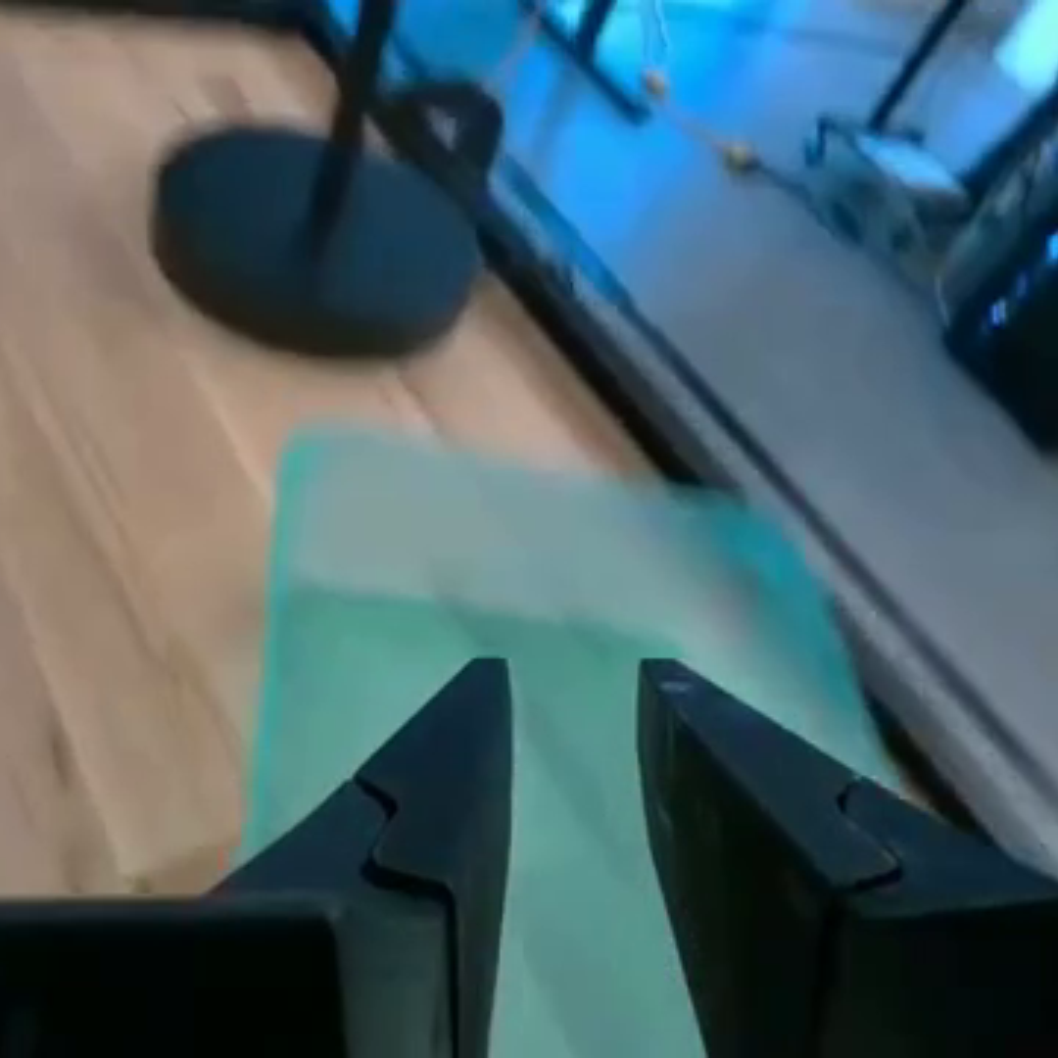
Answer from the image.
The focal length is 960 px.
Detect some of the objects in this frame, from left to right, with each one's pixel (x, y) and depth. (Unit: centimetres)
- black round stand base: [401, 263]; 43.6 cm
- green translucent plastic bag: [401, 562]; 33.6 cm

